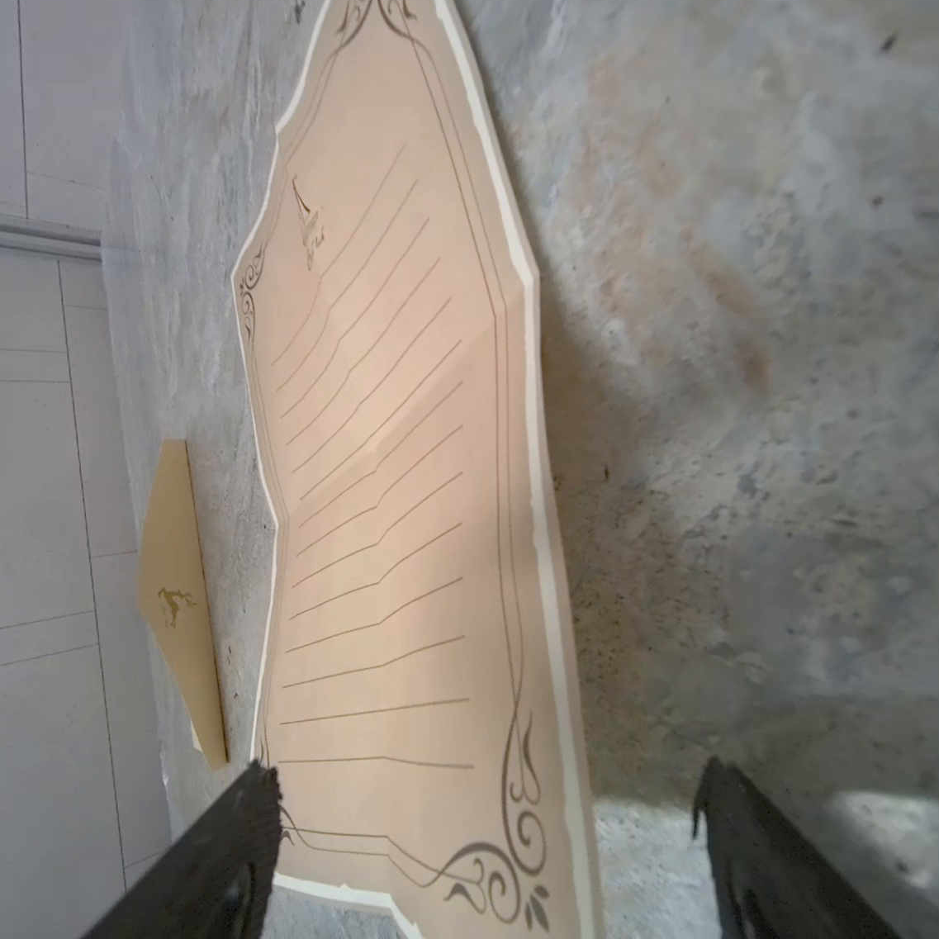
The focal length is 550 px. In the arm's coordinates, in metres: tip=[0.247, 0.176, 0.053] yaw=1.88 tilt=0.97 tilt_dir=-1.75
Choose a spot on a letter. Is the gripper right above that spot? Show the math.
Letter: at (400, 480)
Where the gripper would land: (527, 777)
Offset right in the image ~ -0.080 m
Offset up in the image ~ 0.045 m
Image right, in the arm's axes = (cos(yaw), sin(yaw)) = (cos(1.88), sin(1.88)) = (-0.304, 0.953)
Image up, in the arm's axes = (-sin(yaw), cos(yaw)) = (-0.953, -0.304)
Move = offset right * image right + offset up * image up = -0.080 * (-0.304, 0.953) + 0.045 * (-0.953, -0.304) = (-0.019, -0.090) m
Target = tip + move = (0.247, 0.176) + (-0.019, -0.090) = (0.228, 0.086) m
Length of the move = sqrt((-0.019)**2 + (-0.090)**2) = 0.092 m
Lined up (within 0.02 m)? 0.092 >= 0.02, so no
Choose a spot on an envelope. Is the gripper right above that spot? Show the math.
Envelope: at (182, 601)
Where the gripper would land: (527, 777)
Offset right in the image ~ -0.364 m
Offset up in the image ~ -0.048 m (as if seen from straight overhead; perspective puts the point's pixel above the landing spot)
Image right, in the arm's axes = (cos(yaw), sin(yaw)) = (cos(1.88), sin(1.88)) = (-0.304, 0.953)
Image up, in the arm's axes = (-sin(yaw), cos(yaw)) = (-0.953, -0.304)
Move = offset right * image right + offset up * image up = -0.364 * (-0.304, 0.953) + (-0.048) * (-0.953, -0.304) = (0.156, -0.332) m
Target = tip + move = (0.247, 0.176) + (0.156, -0.332) = (0.403, -0.156) m
Length of the move = sqrt(0.156**2 + (-0.332)**2) = 0.367 m
Lined up (within 0.02 m)? 0.367 >= 0.02, so no
